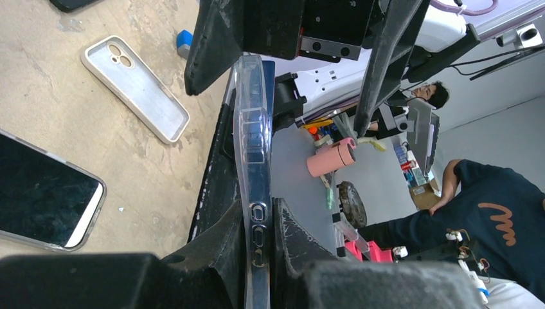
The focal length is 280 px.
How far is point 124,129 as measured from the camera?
33.9 centimetres

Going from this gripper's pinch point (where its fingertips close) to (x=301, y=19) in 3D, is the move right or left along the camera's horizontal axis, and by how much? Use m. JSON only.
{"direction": "right", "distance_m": 0.024}

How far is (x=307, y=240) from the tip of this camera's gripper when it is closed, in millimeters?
63

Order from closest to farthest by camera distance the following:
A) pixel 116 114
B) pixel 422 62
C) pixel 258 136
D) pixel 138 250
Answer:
pixel 258 136, pixel 138 250, pixel 116 114, pixel 422 62

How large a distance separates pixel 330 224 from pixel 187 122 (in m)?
0.568

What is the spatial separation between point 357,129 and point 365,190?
2932mm

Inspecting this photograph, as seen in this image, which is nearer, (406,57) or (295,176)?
(406,57)

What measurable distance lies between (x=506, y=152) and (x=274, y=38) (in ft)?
11.430

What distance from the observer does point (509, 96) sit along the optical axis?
2.836 meters

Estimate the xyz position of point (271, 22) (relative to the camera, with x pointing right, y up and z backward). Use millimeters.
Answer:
(-3, 90, -184)

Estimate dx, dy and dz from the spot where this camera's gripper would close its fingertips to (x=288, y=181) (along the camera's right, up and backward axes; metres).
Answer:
(0.038, -0.037, -0.546)

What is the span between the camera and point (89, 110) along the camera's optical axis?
0.307 metres

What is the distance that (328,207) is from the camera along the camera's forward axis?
88.1 centimetres

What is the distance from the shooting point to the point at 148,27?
0.449 meters

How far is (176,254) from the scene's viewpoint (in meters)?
0.074

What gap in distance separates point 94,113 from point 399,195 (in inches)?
111.66

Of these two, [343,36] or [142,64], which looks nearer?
[343,36]

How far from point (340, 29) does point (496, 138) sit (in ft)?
11.568

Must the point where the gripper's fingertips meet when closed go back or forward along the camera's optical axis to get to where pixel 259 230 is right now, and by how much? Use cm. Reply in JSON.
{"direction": "back", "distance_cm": 5.0}

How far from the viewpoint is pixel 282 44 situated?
0.626ft

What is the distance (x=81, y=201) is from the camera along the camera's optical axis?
25.7cm

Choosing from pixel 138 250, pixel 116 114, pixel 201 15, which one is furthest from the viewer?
pixel 116 114

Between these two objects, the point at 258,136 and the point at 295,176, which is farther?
the point at 295,176

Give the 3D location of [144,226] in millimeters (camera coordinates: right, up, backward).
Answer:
(-152, -80, -315)

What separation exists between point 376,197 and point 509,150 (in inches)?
56.18

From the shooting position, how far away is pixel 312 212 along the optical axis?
759 mm

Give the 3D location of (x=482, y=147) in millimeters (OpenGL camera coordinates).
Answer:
(2191, 107, -2911)
